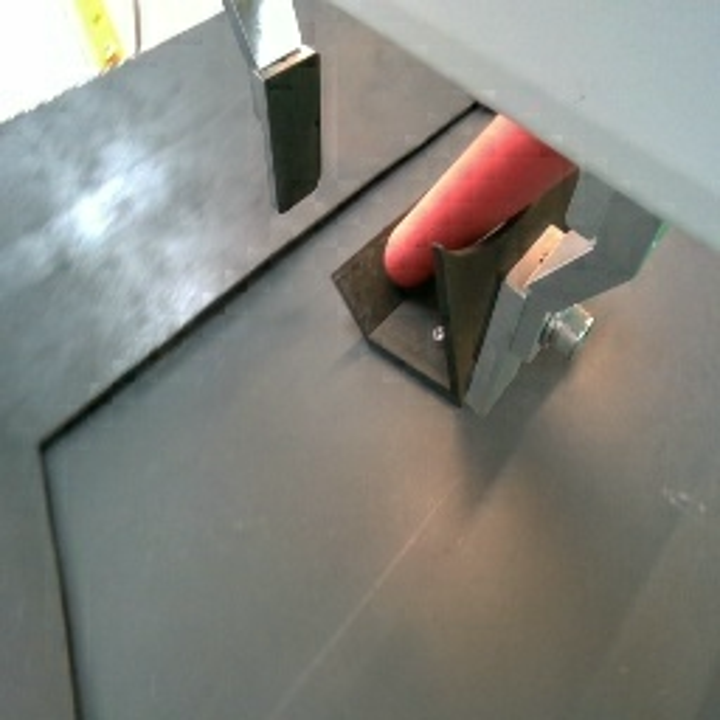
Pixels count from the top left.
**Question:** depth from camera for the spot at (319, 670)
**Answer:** 179 mm

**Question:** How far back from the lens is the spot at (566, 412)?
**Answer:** 222 mm

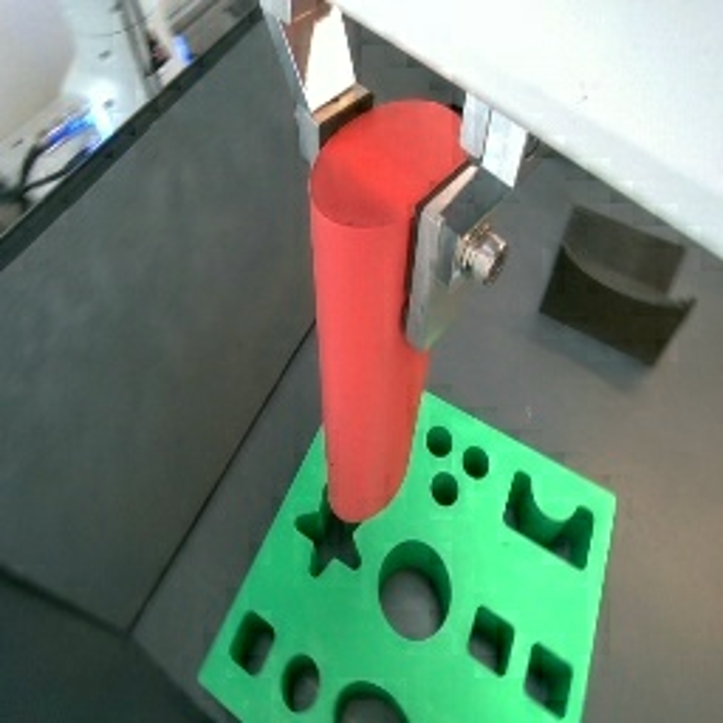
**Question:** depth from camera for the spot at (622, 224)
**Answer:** 485 mm

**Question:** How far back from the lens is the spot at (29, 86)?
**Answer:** 746 mm

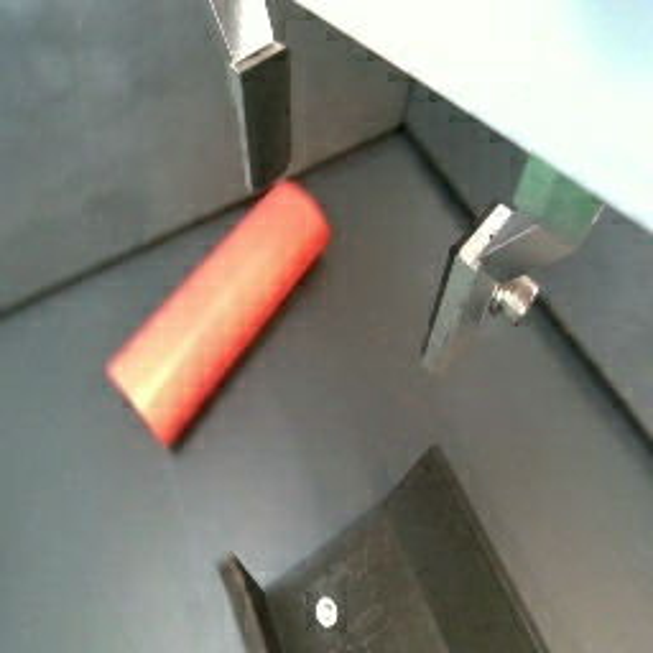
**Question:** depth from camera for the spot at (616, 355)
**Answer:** 237 mm

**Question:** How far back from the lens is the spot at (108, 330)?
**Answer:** 279 mm

